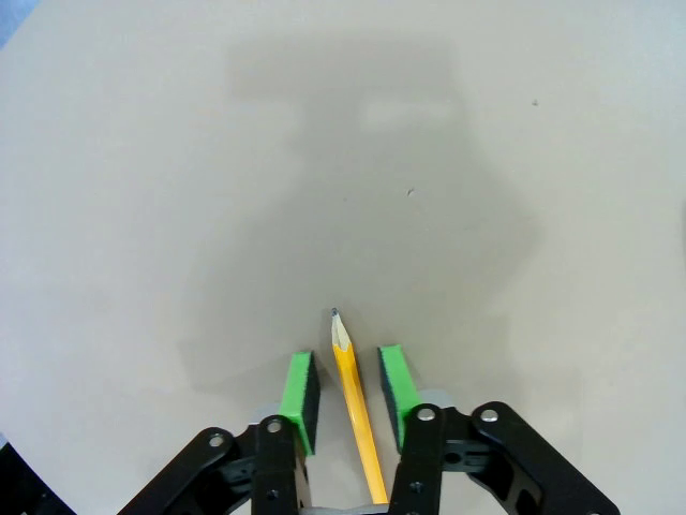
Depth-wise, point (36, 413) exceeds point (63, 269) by 38 millimetres.
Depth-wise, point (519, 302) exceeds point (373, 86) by 23 millimetres.
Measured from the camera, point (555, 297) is 146 millimetres away.
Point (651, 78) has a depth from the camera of 112 millimetres.
